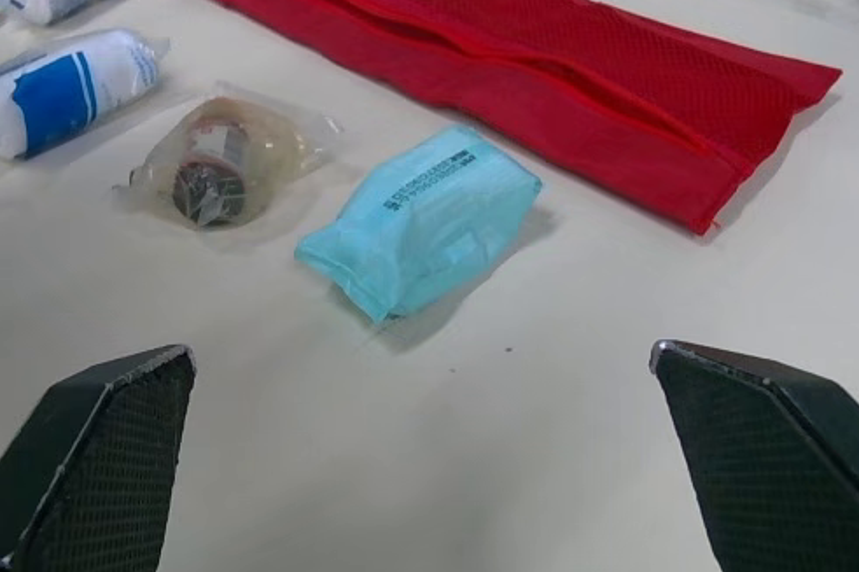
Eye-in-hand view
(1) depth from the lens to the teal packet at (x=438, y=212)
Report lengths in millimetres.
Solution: 224 millimetres.
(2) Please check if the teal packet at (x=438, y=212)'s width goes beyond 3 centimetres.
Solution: Yep.
